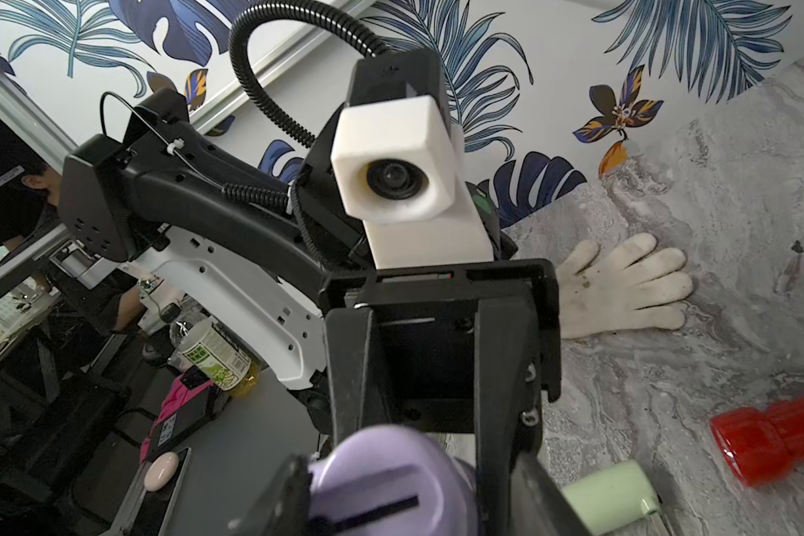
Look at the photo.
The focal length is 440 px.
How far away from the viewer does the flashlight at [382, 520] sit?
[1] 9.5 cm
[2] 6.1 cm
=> [1]
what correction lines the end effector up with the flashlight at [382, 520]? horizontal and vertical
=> left by 0.7 cm / down by 0.7 cm
